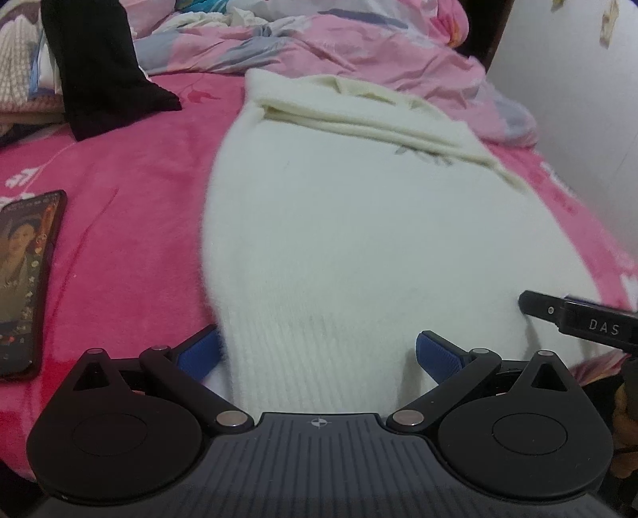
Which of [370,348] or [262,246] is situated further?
[262,246]

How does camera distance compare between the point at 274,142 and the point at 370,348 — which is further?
the point at 274,142

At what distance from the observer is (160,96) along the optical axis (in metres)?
0.325

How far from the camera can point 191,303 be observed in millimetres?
152

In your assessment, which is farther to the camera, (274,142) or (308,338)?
(274,142)

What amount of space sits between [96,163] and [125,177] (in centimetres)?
5.4

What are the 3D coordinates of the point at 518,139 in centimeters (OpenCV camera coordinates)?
(56.3, -35.0, 65.8)

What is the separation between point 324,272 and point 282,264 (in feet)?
0.084

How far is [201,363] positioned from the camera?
4.39 inches

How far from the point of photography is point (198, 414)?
6.2cm

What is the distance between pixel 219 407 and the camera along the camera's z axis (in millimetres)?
64

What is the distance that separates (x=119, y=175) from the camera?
20.9 cm

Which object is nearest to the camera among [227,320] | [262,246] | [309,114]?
[227,320]

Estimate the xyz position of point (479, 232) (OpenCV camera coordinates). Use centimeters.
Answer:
(15.3, -2.9, 26.0)

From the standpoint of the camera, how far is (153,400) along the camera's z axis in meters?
0.060

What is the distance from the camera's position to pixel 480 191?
0.333m

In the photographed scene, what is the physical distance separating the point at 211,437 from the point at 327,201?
0.199 meters

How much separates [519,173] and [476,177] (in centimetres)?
26.8

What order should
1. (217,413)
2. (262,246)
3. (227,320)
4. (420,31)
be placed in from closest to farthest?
(217,413), (227,320), (262,246), (420,31)

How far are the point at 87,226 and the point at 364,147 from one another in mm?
302

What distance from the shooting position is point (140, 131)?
0.926ft

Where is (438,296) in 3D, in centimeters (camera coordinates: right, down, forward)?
(7.9, 2.2, 18.9)

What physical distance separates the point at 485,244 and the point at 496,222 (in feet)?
0.197
